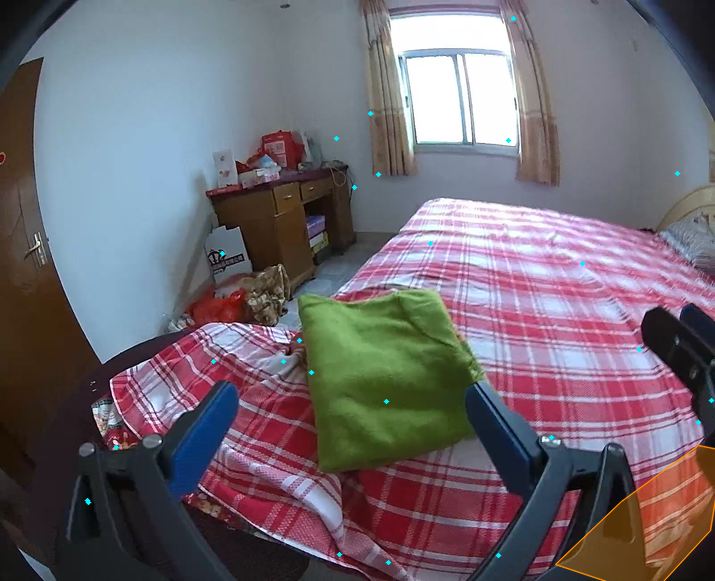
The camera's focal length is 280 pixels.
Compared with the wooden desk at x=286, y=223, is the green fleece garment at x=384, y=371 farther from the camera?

No

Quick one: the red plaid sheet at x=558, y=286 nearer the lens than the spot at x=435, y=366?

No

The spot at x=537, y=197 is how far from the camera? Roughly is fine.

Around 176 centimetres

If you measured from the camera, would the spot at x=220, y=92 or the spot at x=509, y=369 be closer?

The spot at x=509, y=369

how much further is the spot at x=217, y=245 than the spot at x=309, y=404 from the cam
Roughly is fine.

Around 139 centimetres

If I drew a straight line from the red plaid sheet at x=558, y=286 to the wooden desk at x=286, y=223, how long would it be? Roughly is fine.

Around 153 centimetres

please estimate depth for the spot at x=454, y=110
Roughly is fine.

Around 177 centimetres

